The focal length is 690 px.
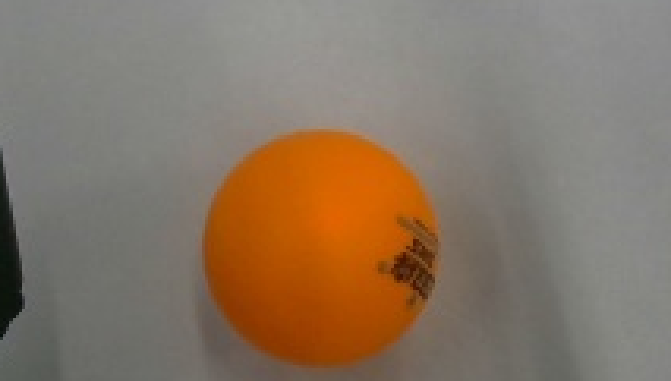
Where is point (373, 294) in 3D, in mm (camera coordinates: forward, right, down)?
(103, 6, 15)

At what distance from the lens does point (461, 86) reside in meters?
0.147

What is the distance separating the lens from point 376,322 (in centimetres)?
10.6

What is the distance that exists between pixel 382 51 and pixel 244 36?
0.101 feet

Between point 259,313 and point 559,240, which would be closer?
point 259,313

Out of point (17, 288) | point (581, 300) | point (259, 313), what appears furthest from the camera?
point (581, 300)

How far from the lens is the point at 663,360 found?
13.5 cm

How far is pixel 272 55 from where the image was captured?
0.488 ft

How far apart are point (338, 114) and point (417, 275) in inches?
1.97

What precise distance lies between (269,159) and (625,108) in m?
0.081

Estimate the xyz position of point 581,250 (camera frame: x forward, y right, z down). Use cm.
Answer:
(13.9, 4.9, 1.2)

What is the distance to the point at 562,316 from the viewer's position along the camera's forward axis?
0.136m

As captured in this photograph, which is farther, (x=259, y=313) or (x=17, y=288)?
(x=259, y=313)

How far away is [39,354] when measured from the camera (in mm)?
134

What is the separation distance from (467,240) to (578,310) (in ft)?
0.081

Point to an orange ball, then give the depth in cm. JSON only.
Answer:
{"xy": [319, 247], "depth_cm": 10.2}

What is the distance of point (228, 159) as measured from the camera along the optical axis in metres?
0.143

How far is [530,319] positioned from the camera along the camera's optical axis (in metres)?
0.136
